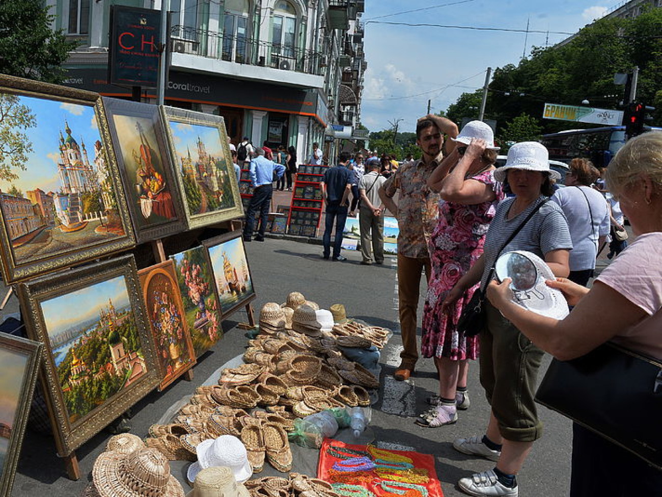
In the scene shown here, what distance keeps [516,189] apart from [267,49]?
82.8 feet

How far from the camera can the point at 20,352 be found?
2439 mm

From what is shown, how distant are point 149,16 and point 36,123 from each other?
23.7 feet

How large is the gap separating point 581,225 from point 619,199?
14.5ft

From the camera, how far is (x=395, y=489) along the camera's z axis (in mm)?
3053

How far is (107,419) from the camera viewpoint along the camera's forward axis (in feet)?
10.1

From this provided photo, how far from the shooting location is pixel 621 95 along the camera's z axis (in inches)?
1921

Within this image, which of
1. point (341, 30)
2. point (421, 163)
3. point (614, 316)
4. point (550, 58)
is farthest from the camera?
point (550, 58)

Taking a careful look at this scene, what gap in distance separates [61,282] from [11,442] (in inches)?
32.6

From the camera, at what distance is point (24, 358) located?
2.44 m

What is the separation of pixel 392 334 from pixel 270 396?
2688mm

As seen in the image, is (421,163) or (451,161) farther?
(421,163)

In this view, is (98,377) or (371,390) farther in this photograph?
(371,390)

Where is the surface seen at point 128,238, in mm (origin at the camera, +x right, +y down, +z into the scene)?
(-1327, -67, 3523)

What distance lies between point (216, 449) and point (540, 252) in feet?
6.63

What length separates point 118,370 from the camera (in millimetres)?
3248

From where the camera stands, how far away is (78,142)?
3.15 meters

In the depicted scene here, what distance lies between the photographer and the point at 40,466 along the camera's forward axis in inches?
118

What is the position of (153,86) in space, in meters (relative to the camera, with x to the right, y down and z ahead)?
(-3.03, -2.74, 9.16)

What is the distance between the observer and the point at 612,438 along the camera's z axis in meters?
1.64

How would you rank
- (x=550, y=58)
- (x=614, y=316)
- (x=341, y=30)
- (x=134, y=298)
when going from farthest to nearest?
(x=550, y=58) → (x=341, y=30) → (x=134, y=298) → (x=614, y=316)

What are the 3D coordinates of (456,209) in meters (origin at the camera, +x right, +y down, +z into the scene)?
(0.88, -0.27, 3.77)

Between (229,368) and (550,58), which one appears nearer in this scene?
(229,368)
